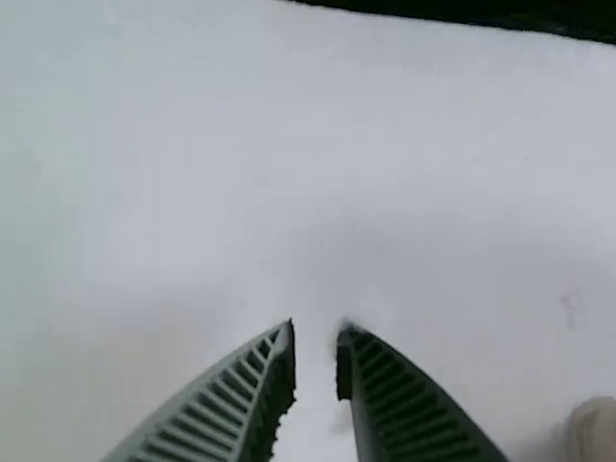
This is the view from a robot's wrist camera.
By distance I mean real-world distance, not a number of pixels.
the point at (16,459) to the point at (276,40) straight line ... 22 centimeters
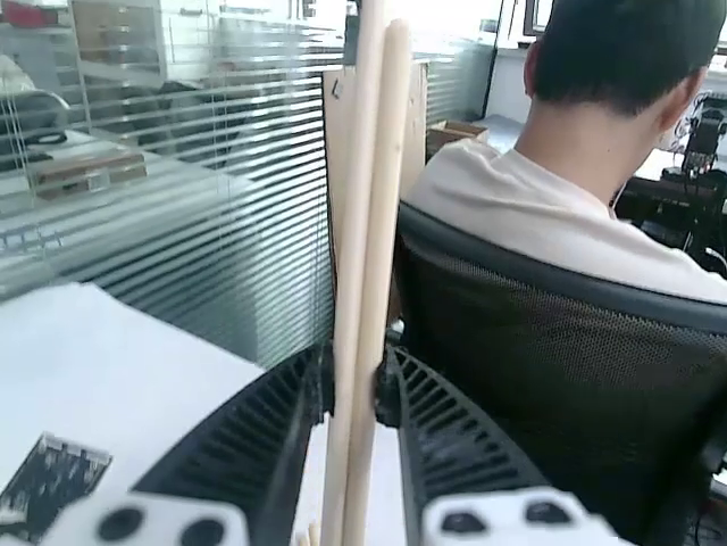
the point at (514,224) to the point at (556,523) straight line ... 47 centimeters
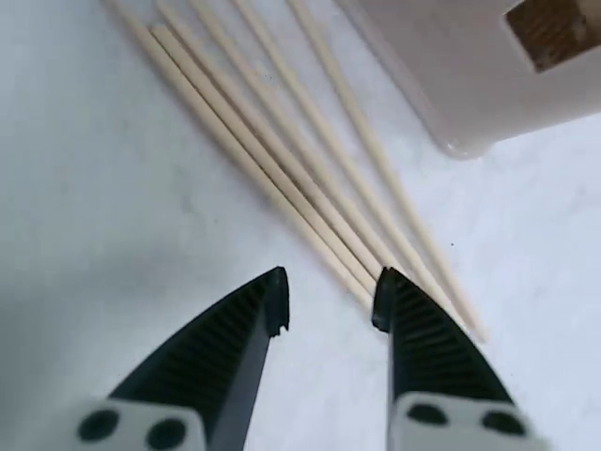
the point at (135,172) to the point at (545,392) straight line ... 24 centimeters
